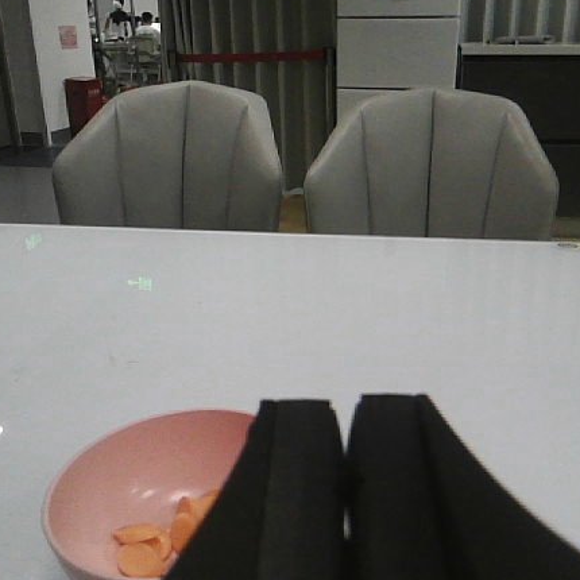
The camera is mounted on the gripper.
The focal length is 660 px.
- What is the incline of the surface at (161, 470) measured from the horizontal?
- ~69°
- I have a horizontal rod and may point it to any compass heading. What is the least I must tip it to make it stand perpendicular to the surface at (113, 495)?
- ~23°
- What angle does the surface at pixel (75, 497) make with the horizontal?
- ~73°
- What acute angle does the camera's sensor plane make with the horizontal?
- ~68°
